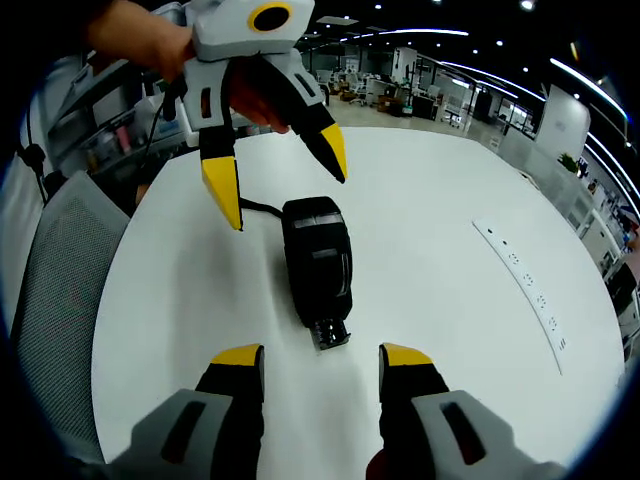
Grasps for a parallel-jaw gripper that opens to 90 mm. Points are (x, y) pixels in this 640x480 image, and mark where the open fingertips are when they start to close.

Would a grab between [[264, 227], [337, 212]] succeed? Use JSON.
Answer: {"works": false, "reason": "blocked"}

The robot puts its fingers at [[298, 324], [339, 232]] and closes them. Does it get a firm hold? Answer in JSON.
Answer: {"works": false, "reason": "finger_hits_object"}

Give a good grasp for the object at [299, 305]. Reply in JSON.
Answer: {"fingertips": [[274, 274], [360, 256]]}

